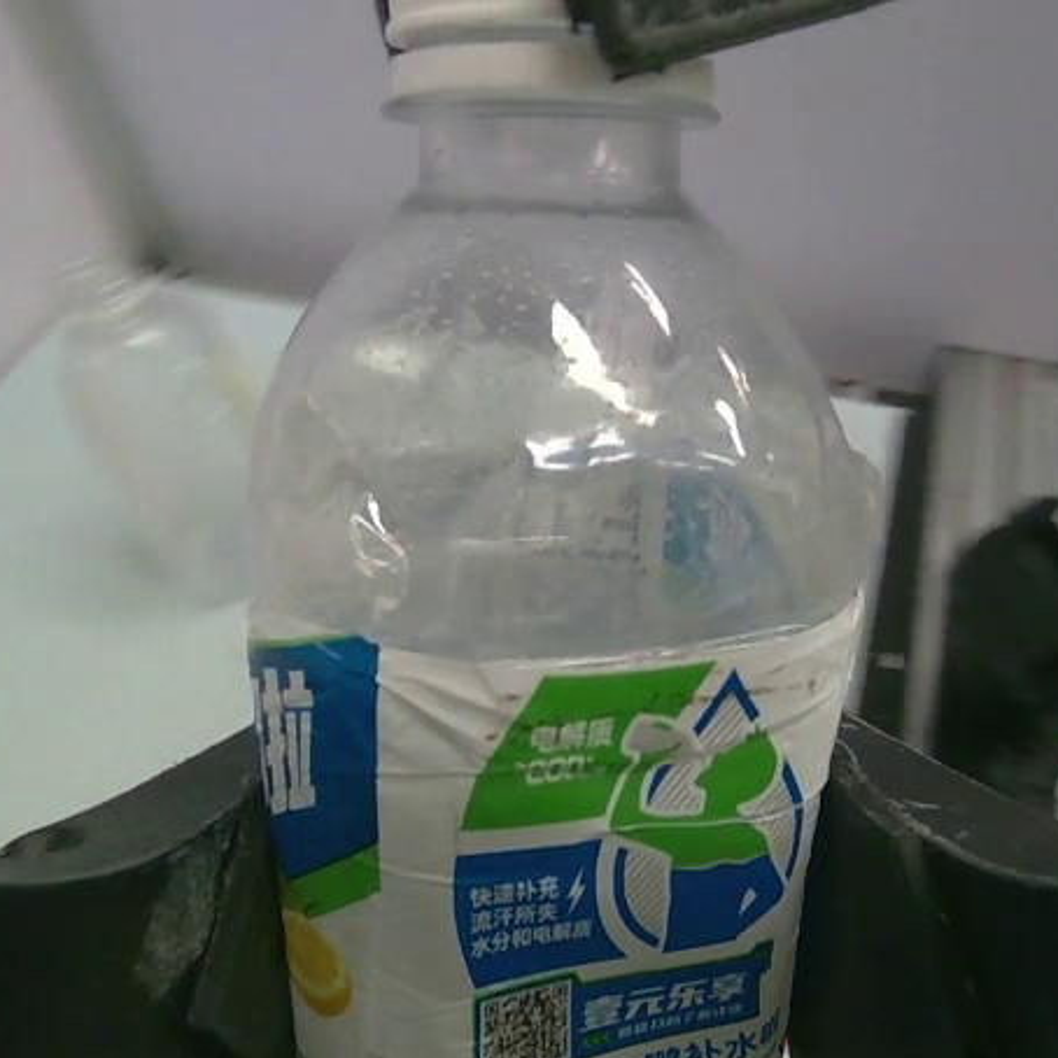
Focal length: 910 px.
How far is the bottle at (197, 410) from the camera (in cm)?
50.5
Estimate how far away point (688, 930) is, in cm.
9.1
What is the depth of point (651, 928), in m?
0.090
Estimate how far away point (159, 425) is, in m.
0.488
